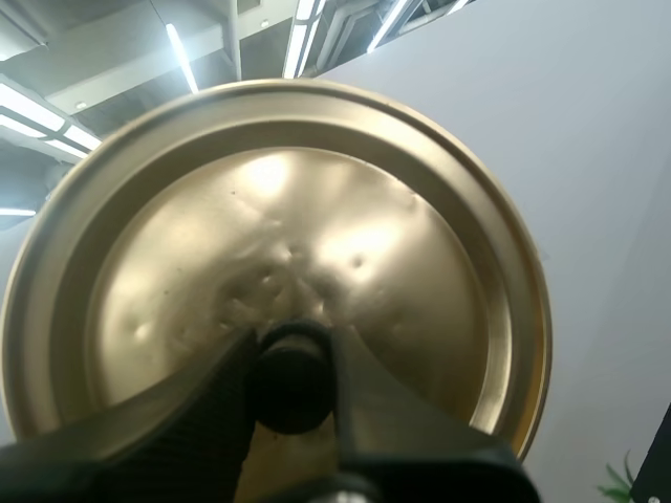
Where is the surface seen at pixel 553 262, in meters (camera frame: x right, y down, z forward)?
(0.253, 0.015, 0.488)

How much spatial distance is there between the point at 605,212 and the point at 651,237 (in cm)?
7.9

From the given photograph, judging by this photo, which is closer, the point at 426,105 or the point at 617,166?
the point at 426,105

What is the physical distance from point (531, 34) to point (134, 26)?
2060 millimetres

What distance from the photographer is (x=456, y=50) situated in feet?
1.483

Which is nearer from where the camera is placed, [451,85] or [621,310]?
[451,85]

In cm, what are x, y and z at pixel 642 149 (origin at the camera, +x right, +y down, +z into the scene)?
(37.8, -12.8, 51.0)

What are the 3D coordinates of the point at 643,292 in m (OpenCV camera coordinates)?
(0.386, 0.055, 0.519)

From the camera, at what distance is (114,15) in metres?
1.895

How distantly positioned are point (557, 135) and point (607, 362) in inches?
11.51

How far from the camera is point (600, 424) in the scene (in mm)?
516

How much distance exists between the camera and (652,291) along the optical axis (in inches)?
20.58

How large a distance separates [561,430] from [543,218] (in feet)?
0.873

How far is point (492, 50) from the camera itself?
0.461 meters

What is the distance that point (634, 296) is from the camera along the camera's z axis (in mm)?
517

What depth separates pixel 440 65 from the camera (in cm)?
44.8

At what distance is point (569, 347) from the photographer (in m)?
0.500

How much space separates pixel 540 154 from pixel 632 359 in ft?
0.968

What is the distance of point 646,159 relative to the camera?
0.512 meters

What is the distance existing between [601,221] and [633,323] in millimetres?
141

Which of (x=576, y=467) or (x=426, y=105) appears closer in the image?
(x=426, y=105)
